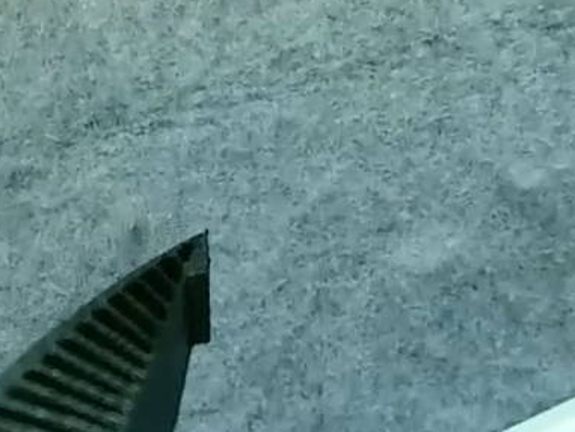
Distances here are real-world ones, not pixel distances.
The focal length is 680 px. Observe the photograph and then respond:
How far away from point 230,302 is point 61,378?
0.122m

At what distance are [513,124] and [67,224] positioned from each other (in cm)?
14.3

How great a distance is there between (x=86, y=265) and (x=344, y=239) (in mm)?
83

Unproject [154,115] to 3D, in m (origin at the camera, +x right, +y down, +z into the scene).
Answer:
(-0.044, -0.033, 0.221)

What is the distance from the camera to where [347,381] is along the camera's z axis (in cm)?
20.7

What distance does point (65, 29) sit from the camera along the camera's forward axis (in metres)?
0.227

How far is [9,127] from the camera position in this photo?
226 mm

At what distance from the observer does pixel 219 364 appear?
211 mm

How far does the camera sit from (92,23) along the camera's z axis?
225 mm

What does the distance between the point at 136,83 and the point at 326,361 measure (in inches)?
4.23

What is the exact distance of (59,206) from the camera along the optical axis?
8.72 inches

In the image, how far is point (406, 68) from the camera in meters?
0.212

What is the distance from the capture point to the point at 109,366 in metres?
0.097

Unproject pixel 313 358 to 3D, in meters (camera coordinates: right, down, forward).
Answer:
(0.007, 0.042, 0.208)

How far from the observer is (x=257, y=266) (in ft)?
0.697

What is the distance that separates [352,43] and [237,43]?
0.122 feet

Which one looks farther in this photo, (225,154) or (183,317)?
(225,154)

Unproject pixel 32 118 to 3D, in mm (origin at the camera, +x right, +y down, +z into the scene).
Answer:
(-87, -33, 225)

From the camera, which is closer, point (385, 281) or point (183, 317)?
point (183, 317)
